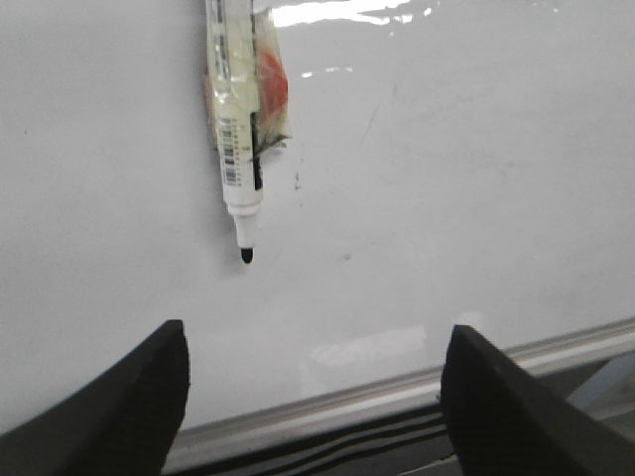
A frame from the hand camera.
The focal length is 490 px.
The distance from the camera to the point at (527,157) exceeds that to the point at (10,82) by 5 centimeters.
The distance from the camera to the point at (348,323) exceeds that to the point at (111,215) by 4 centimeters.
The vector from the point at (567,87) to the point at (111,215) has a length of 19 centimeters.
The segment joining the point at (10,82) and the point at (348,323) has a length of 16 centimeters.
